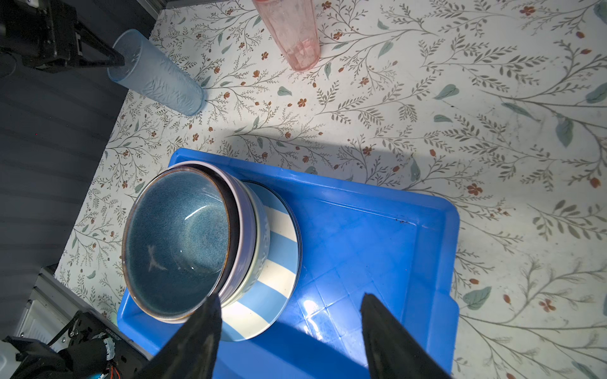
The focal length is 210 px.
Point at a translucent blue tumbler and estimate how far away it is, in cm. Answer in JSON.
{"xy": [157, 75], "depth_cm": 36.8}
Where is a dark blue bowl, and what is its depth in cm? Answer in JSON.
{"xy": [177, 230], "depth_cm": 27.8}
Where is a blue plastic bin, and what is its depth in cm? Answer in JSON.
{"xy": [378, 236], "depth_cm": 28.5}
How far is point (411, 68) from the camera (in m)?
0.327
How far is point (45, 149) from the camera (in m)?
0.491
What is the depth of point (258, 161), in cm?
38.4
